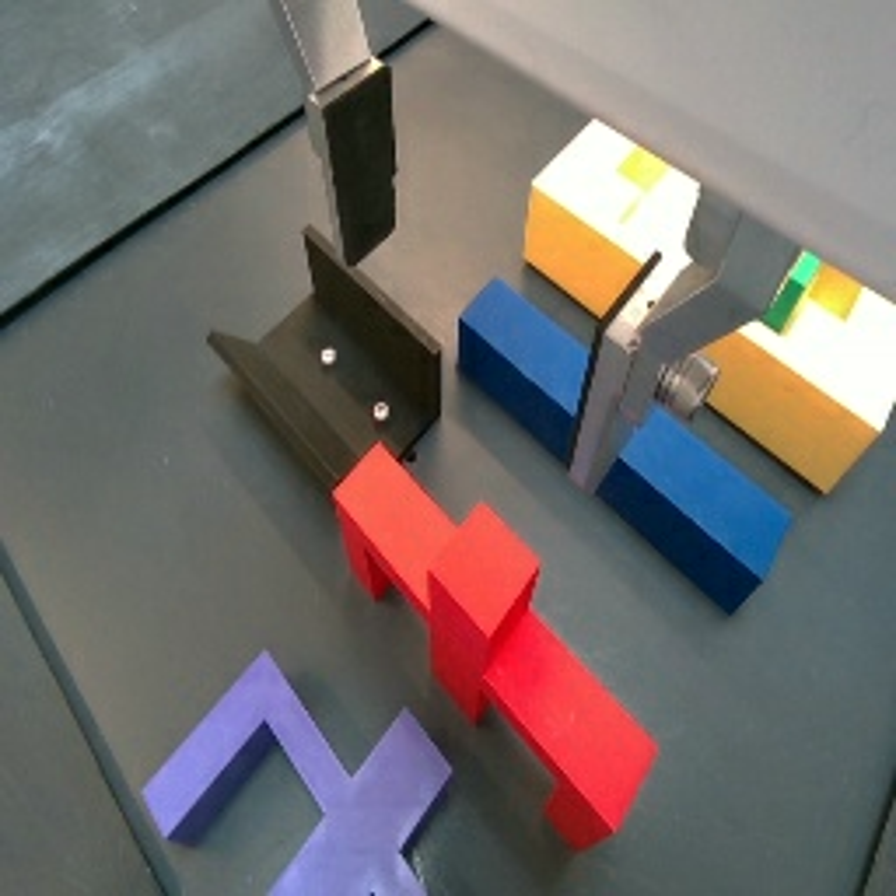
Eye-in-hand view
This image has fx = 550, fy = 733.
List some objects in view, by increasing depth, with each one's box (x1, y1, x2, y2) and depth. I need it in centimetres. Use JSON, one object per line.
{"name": "red block", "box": [430, 504, 539, 721], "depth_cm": 19.9}
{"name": "red block", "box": [486, 612, 658, 847], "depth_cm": 20.4}
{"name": "purple puzzle piece", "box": [144, 654, 452, 896], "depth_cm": 22.9}
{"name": "red block", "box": [332, 444, 455, 620], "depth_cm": 24.5}
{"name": "blue rectangular block", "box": [598, 410, 791, 612], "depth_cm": 27.7}
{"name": "yellow block", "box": [704, 290, 896, 494], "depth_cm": 29.7}
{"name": "blue rectangular block", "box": [458, 280, 588, 462], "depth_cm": 32.9}
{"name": "yellow block", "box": [808, 262, 861, 318], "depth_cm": 33.5}
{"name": "yellow block", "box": [525, 122, 696, 315], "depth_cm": 35.4}
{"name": "black metal bracket", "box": [206, 228, 441, 490], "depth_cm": 36.1}

